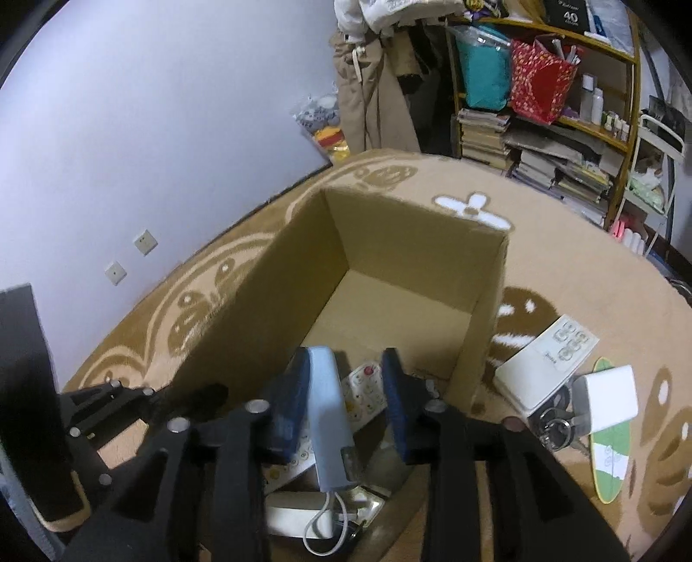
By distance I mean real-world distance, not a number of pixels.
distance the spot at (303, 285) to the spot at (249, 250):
0.21 m.
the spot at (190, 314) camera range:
0.33 m.
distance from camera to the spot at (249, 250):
0.39 m.
